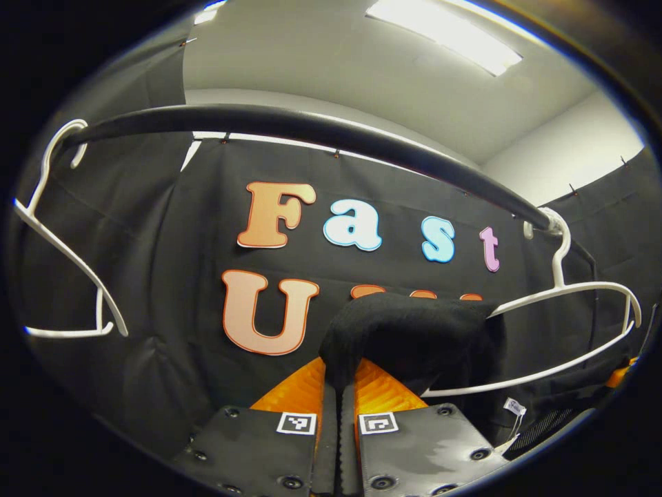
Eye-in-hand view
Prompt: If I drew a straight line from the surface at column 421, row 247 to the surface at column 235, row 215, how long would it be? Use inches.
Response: Straight line: 28.8 in.

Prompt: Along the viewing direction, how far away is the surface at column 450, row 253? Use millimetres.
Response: Depth: 814 mm.

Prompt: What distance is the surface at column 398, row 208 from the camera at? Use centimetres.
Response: That's 91.0 cm.

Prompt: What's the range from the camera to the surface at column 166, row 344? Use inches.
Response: About 20.7 in from the camera.

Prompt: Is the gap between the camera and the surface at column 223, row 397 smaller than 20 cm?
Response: Nope

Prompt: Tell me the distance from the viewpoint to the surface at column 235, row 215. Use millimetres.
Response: It's roughly 760 mm from the lens.

